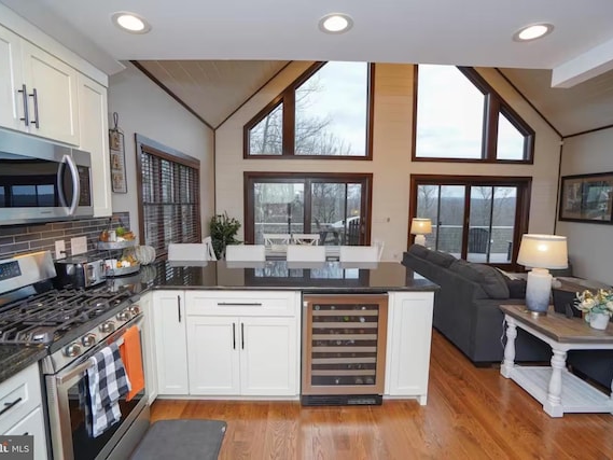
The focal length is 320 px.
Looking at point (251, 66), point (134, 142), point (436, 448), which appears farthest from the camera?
point (251, 66)

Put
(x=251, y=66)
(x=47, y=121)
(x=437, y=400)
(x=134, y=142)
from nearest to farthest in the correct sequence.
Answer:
(x=47, y=121) → (x=437, y=400) → (x=134, y=142) → (x=251, y=66)

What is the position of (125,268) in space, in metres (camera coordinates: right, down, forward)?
(-1.38, 0.29, 2.42)

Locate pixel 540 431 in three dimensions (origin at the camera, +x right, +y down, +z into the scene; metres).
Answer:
(1.59, 1.37, 2.20)

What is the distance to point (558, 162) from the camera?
6713 mm

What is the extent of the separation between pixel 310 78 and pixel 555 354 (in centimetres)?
584

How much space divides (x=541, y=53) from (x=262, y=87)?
4.88 meters

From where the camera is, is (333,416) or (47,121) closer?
(47,121)

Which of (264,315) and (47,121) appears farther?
(264,315)

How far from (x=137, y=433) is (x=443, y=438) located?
1.94 meters

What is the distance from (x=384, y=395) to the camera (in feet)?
8.03

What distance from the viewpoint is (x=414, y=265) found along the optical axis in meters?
4.34

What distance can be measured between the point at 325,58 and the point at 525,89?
5872mm

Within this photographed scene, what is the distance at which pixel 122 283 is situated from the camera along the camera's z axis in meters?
2.20

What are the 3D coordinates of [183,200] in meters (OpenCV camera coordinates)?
(-1.75, -0.42, 4.55)

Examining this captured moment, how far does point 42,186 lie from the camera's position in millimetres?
1592

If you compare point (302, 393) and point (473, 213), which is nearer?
point (302, 393)

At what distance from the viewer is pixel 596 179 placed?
5.85 metres

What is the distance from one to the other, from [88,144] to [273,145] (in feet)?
15.0

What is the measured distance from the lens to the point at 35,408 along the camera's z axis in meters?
1.25

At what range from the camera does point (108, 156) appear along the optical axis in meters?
2.27

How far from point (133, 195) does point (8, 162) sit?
159cm

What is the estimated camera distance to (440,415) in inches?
92.2
